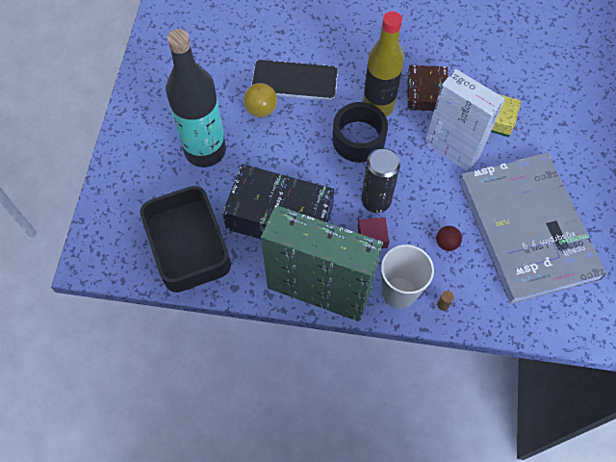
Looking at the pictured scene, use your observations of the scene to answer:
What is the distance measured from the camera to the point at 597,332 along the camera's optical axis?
1.14 m

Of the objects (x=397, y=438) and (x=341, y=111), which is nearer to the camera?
(x=341, y=111)

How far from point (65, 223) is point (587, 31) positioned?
162.0 cm

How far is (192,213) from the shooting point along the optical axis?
1.22 m

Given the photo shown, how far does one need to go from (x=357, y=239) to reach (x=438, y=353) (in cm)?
120.5

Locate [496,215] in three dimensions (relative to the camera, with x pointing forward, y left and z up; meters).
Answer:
(1.193, -0.317, 0.027)

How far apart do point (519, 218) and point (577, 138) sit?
0.23m

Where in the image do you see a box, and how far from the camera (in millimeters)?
(424, 86), 1301 millimeters

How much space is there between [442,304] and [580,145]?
1.374ft

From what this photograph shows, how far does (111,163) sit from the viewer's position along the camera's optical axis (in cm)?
126.3

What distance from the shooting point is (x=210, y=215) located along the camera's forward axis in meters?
1.19

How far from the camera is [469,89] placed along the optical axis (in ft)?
3.67

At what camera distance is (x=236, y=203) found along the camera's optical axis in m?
1.16

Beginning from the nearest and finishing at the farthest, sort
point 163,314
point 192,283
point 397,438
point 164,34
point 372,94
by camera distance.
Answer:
point 192,283 < point 372,94 < point 164,34 < point 397,438 < point 163,314

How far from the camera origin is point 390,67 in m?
1.18

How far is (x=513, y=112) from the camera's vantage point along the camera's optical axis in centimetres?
127.0

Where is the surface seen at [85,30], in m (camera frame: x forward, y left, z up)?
(2.585, 0.812, 0.731)

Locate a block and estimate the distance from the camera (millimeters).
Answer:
[374,229], 1179 millimeters

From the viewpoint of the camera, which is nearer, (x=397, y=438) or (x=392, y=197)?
(x=392, y=197)
